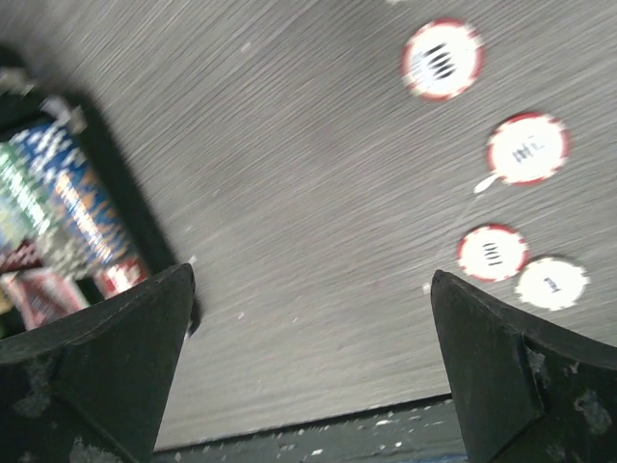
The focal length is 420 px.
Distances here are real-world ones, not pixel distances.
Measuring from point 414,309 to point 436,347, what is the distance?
0.123 feet

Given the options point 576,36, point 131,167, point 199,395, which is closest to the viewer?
point 576,36

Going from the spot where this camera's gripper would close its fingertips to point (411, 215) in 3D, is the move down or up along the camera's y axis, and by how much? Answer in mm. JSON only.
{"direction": "up", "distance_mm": 28}

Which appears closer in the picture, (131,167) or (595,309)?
(595,309)

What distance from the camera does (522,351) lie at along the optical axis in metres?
0.083

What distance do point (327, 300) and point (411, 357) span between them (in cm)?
7.9

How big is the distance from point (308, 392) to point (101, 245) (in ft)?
0.702

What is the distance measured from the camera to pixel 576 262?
0.245 m

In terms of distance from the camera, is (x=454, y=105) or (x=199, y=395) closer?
(x=454, y=105)

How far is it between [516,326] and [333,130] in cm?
18.8

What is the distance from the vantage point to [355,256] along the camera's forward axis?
0.963 feet

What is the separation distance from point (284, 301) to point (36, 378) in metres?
0.268

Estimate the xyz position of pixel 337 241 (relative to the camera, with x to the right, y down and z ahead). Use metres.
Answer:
(0.021, 0.007, 0.292)

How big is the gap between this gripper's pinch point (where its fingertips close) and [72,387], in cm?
8.4

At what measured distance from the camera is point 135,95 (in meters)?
0.289

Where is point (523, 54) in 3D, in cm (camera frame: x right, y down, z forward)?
(10.9, -8.9, 20.7)

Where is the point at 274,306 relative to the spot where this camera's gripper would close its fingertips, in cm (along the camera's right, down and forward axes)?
(-2.8, 4.4, 19.1)

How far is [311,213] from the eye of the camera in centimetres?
28.8

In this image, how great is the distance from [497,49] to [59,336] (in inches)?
8.82

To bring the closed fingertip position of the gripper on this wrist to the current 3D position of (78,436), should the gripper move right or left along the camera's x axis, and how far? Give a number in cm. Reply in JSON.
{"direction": "left", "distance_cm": 4.5}

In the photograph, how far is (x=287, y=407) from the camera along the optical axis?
396 mm

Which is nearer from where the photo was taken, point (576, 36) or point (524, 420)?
point (524, 420)

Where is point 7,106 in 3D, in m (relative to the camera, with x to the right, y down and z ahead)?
(-0.197, -0.082, 0.275)

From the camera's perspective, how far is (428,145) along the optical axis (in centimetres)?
24.2

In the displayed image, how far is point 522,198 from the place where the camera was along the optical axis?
239 millimetres

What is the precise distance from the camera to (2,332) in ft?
1.443

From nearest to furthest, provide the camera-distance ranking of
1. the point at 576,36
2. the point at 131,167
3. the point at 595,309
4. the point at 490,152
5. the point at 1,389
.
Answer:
the point at 1,389
the point at 576,36
the point at 490,152
the point at 595,309
the point at 131,167
